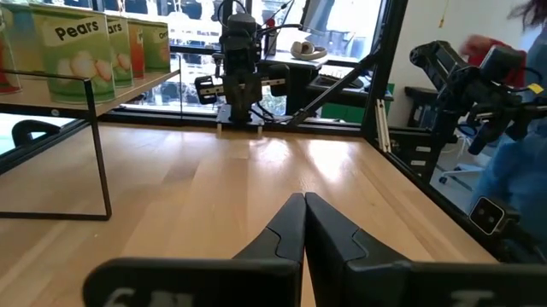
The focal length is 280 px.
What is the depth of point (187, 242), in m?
0.333
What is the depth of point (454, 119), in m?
0.799
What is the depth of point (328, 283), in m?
0.071
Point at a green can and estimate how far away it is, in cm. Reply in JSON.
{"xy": [118, 28], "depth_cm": 38.9}
